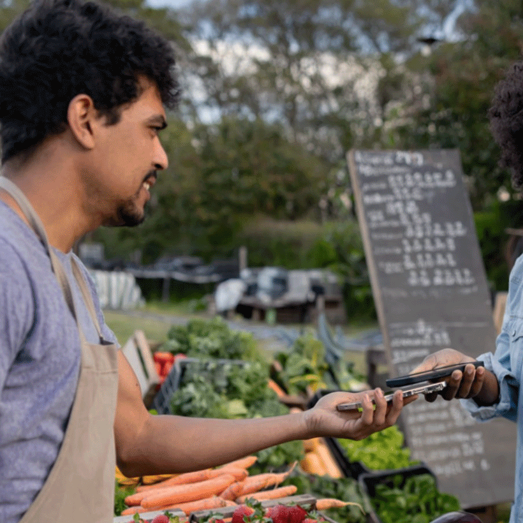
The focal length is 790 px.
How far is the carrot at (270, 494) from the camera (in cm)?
363.9
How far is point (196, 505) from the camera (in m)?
3.49
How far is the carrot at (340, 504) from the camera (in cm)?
354.5
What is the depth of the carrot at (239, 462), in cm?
404.3
